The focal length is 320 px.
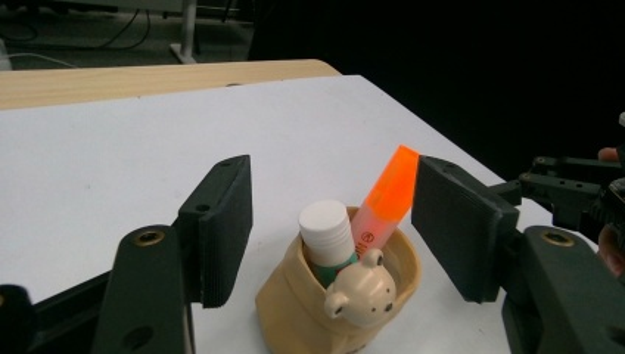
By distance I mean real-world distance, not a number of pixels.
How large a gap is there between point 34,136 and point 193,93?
0.516ft

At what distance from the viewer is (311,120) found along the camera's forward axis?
41.7cm

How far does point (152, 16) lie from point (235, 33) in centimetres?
49.7

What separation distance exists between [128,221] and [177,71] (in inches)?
10.83

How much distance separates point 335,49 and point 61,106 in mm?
875

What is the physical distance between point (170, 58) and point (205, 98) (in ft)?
4.995

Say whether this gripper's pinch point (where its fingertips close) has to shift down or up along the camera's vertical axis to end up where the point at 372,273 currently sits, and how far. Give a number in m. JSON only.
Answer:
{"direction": "down", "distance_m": 0.040}

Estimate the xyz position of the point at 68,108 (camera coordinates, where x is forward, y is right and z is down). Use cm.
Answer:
(28.9, -22.2, -6.3)

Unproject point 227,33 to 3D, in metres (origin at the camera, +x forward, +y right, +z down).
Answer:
(2.088, -0.555, -0.943)

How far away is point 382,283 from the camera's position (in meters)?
0.137

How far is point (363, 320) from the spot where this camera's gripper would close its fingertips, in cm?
6.4

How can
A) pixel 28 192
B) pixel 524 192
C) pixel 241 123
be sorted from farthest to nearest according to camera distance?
1. pixel 241 123
2. pixel 524 192
3. pixel 28 192

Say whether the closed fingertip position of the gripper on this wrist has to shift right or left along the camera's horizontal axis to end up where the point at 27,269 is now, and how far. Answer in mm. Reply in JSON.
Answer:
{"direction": "left", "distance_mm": 177}

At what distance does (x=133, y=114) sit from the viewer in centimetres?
31.3

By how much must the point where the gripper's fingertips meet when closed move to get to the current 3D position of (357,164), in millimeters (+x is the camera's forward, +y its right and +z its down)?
(268, 43, -17)

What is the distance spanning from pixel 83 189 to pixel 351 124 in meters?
0.318

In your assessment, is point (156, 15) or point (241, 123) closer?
point (241, 123)

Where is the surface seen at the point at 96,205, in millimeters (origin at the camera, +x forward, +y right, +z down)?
(230, -156, 21)

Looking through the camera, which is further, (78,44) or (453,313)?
(78,44)

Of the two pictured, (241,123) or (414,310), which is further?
(241,123)

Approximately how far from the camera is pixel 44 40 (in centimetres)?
140.8

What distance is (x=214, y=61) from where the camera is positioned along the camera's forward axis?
1.760m

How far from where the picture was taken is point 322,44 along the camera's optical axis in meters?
1.079

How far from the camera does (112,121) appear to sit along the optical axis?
0.970 ft

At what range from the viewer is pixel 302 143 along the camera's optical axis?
372mm

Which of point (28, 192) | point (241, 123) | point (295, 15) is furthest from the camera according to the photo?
point (295, 15)

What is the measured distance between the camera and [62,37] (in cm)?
147.1
